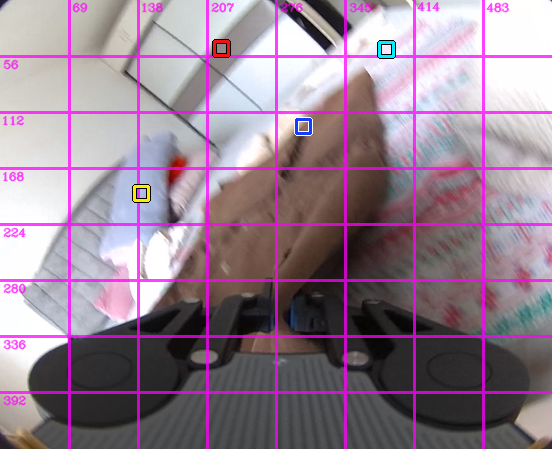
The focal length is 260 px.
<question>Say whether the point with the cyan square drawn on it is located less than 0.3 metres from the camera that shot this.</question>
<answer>no</answer>
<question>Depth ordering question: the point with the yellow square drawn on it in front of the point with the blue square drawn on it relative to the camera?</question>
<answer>no</answer>
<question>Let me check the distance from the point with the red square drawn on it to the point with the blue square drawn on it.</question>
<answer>2.16 metres</answer>
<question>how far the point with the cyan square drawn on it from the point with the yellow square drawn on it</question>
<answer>Straight line: 1.36 metres.</answer>
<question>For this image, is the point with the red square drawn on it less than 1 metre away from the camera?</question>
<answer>no</answer>
